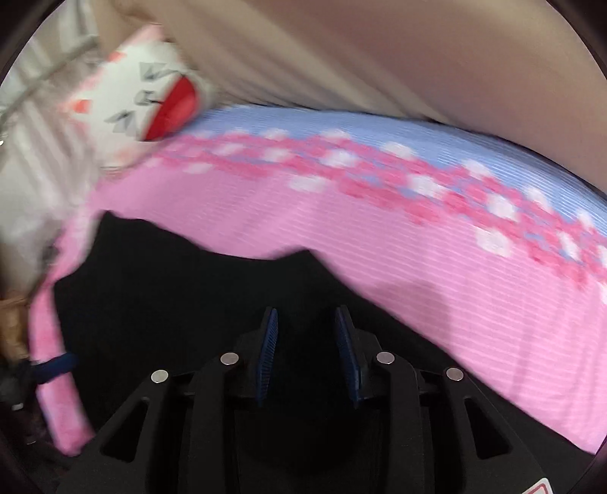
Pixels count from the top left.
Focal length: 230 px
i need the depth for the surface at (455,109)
Its depth is about 8.6 inches.

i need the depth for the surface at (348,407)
Its depth is about 4.1 inches.

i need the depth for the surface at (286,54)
Its depth is about 10.4 inches.

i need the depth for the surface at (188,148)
Its depth is about 15.0 inches.

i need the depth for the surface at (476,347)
Its depth is about 4.6 inches.

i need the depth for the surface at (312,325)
Its depth is about 5.1 inches.

